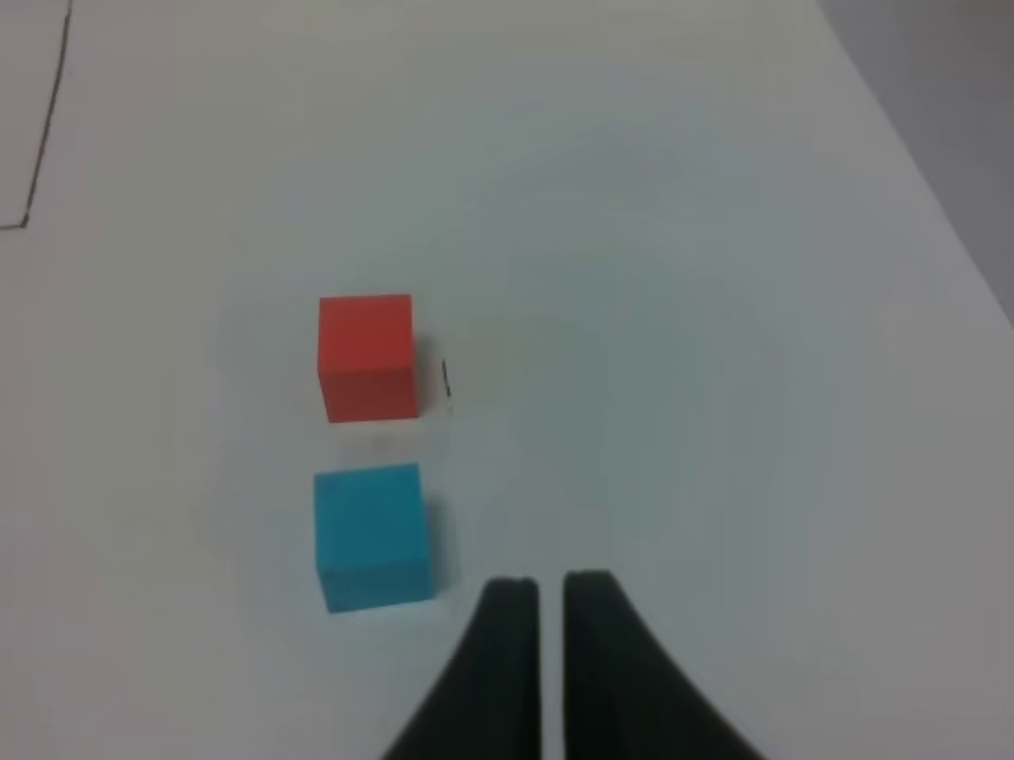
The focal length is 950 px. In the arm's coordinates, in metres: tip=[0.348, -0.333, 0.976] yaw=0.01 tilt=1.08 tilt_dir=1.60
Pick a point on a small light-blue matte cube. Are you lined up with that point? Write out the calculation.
Small light-blue matte cube: pixel (371, 523)
Spot straight below the gripper: below the picture
Error right in the picture ≈ -0.060 m
Error up in the picture ≈ 0.130 m
Picture right, in the arm's axes = (cos(yaw), sin(yaw)) = (cos(0.01), sin(0.01)) = (1.000, 0.010)
Picture up, in the arm's axes = (-sin(yaw), cos(yaw)) = (-0.010, 1.000)
Move = error right * picture right + error up * picture up = -0.060 * (1.000, 0.010) + 0.130 * (-0.010, 1.000) = (-0.061, 0.129) m
Goal = tip + move = (0.348, -0.333) + (-0.061, 0.129) = (0.287, -0.204) m
Length of the move = sqrt((-0.061)^2 + 0.129^2) = 0.143 m
Lined up (within 0.02 m)? 0.143 >= 0.02, so no
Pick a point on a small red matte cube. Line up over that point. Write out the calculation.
Small red matte cube: pixel (365, 341)
Spot straight below the gripper: below the picture
Error right in the picture ≈ -0.069 m
Error up in the picture ≈ 0.213 m
Picture right, in the arm's axes = (cos(yaw), sin(yaw)) = (cos(0.01), sin(0.01)) = (1.000, 0.010)
Picture up, in the arm's axes = (-sin(yaw), cos(yaw)) = (-0.010, 1.000)
Move = error right * picture right + error up * picture up = -0.069 * (1.000, 0.010) + 0.213 * (-0.010, 1.000) = (-0.071, 0.212) m
Goal = tip + move = (0.348, -0.333) + (-0.071, 0.212) = (0.277, -0.121) m
Length of the move = sqrt((-0.071)^2 + 0.212^2) = 0.224 m
Already lined up (within 0.02 m)? 0.224 >= 0.02, so no
